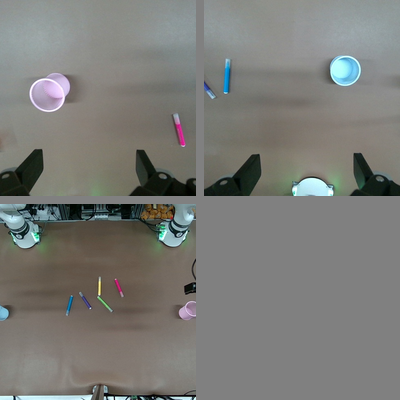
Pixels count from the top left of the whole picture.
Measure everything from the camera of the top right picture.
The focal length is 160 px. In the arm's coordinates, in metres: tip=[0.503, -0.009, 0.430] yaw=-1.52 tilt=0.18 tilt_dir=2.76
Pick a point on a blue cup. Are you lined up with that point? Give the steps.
Blue cup: pixel (345, 70)
Spot straight below the gripper: (322, 81)
Error right in the picture: about 0.080 m
Error up in the picture: about 0.043 m
Picture right, in the arm's axes = (cos(yaw), sin(yaw)) = (cos(-1.52), sin(-1.52)) = (0.051, -0.999)
Picture up, in the arm's axes = (-sin(yaw), cos(yaw)) = (0.999, 0.051)
Move = error right * picture right + error up * picture up = 0.080 * (0.051, -0.999) + 0.043 * (0.999, 0.051) = (0.047, -0.078) m
Target = tip + move = (0.503, -0.009) + (0.047, -0.078) = (0.550, -0.087) m
Distance to move = sqrt(0.047^2 + (-0.078)^2) = 0.091 m
Lined up (within 0.02 m)? 0.091 >= 0.02, so no
